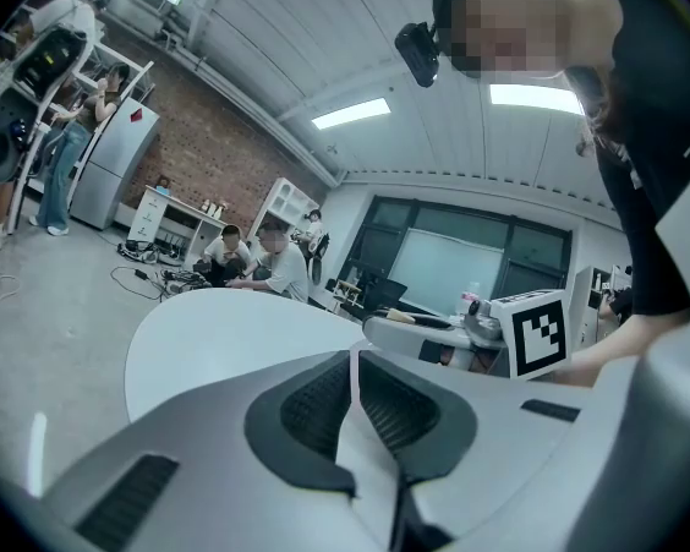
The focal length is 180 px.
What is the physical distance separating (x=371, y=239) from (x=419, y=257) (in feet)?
3.450

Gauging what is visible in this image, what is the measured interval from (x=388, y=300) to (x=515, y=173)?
97.23 inches

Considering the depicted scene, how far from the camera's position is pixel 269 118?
2246 mm

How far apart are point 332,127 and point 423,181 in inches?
70.26

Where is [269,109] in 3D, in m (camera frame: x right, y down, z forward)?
(-1.376, -2.917, 2.425)

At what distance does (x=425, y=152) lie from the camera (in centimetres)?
224.1

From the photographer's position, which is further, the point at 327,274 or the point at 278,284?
the point at 327,274

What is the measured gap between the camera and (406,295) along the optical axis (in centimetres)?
292.3

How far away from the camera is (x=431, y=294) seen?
2.697 m

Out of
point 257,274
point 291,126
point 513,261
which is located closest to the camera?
point 257,274

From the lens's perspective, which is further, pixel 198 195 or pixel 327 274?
pixel 327 274

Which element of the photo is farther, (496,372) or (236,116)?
(236,116)

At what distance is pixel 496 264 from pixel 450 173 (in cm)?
157.8

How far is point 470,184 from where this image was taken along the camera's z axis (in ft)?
7.337

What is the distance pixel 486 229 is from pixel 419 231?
112.0cm

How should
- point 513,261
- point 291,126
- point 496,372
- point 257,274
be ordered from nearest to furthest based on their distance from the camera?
point 496,372
point 257,274
point 513,261
point 291,126

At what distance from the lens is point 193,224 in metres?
2.343

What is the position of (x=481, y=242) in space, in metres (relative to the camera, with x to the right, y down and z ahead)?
(2.107, -0.486, 2.417)

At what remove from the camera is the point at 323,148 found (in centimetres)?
319.5

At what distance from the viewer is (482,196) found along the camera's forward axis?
85.34 inches

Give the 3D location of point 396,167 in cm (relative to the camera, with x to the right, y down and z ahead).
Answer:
(92.2, -194.2, 289.5)

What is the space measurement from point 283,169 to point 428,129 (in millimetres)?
2680

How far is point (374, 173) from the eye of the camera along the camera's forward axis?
130.99 inches
